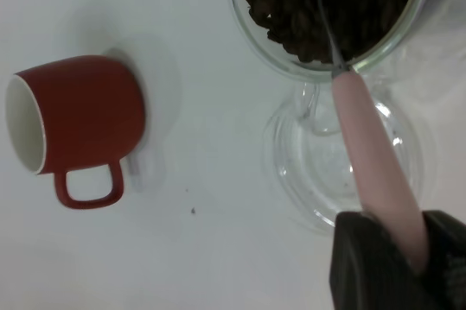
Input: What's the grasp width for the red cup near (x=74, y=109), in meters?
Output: 0.107
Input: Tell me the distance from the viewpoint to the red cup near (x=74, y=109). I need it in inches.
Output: 15.0
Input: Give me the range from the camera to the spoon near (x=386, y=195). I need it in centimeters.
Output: 12.1
